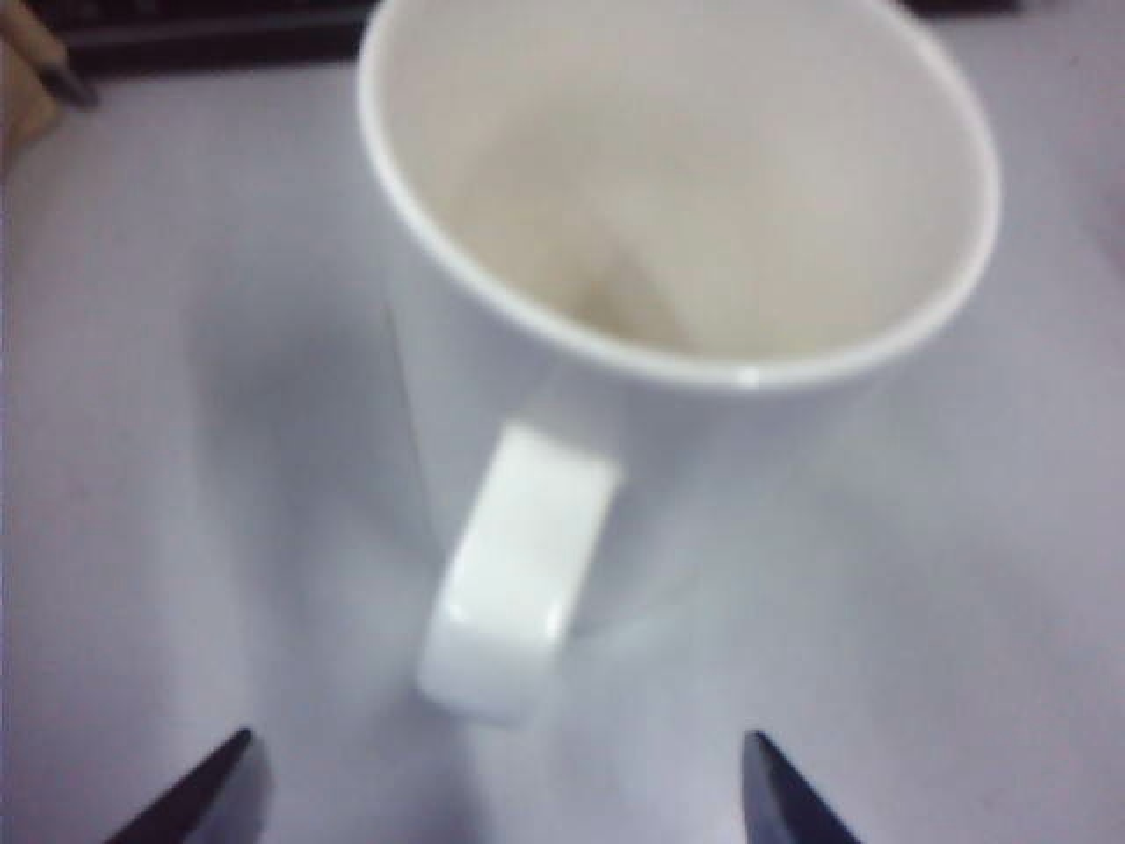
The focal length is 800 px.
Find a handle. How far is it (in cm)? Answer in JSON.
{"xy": [545, 496], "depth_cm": 9.6}
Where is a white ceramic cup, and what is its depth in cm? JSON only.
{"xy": [677, 218], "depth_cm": 15.6}
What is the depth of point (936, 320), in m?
0.091
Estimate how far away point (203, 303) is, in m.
0.218
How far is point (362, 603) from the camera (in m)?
0.185
